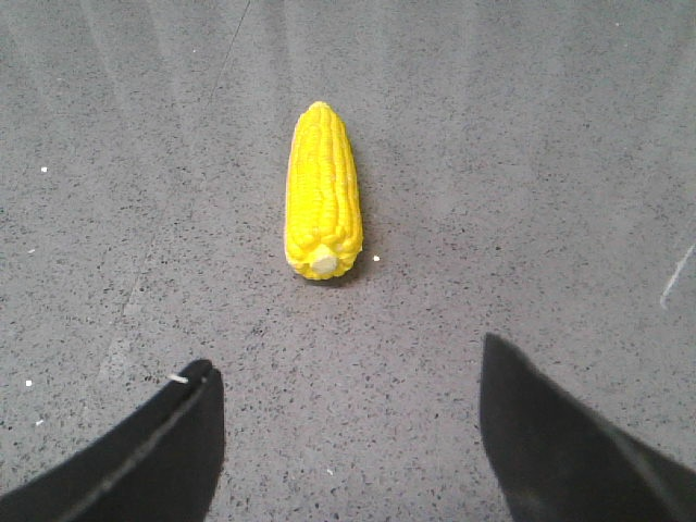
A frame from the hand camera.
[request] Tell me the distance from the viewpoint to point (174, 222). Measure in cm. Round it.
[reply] 38 centimetres
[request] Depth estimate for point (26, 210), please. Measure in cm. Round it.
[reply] 39 centimetres
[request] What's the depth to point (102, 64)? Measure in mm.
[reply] 544 millimetres
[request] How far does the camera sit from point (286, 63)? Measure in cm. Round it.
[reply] 54 centimetres
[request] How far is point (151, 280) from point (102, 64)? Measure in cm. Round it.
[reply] 31 centimetres
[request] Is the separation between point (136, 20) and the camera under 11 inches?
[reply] no
